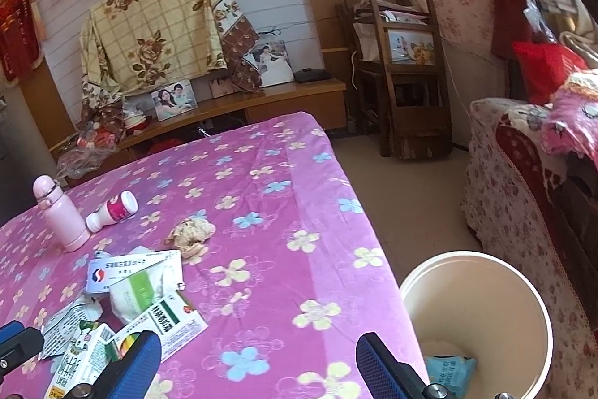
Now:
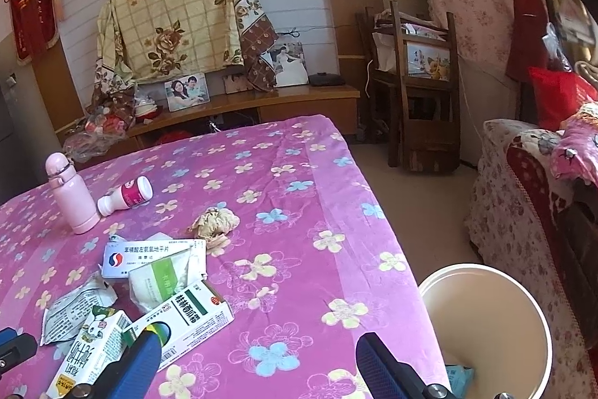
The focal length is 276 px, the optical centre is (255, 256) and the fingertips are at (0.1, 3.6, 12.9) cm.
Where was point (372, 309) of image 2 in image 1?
[345, 309]
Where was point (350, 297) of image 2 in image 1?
[322, 297]
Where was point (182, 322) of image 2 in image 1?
[157, 332]
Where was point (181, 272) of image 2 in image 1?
[156, 284]
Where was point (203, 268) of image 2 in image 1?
[179, 278]
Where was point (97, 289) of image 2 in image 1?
[85, 304]
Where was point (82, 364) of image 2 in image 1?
[70, 375]
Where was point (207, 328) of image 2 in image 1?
[181, 336]
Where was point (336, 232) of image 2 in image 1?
[311, 231]
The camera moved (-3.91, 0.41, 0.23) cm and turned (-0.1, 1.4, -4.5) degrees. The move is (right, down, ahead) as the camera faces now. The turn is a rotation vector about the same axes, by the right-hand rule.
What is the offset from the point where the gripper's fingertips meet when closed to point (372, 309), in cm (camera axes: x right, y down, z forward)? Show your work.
In image 1: (345, 309)
Lens distortion: too large to triangulate
Depth ≈ 25.0 cm
Right of the camera ≈ 11.5 cm
Down from the camera ≈ 5.2 cm
Offset = (right, down, depth) − fingertips = (11.5, 5.2, 25.0) − (0.1, 3.6, 12.9) = (11.4, 1.6, 12.1) cm
Between the fingers? no
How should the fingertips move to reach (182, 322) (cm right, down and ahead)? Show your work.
In image 1: (157, 332)
Lens distortion: too large to triangulate
Depth ≈ 24.6 cm
Right of the camera ≈ -6.8 cm
Down from the camera ≈ 6.2 cm
Offset = (right, down, depth) − fingertips = (-6.8, 6.2, 24.6) − (0.1, 3.6, 12.9) = (-6.9, 2.6, 11.7) cm
Between the fingers? no
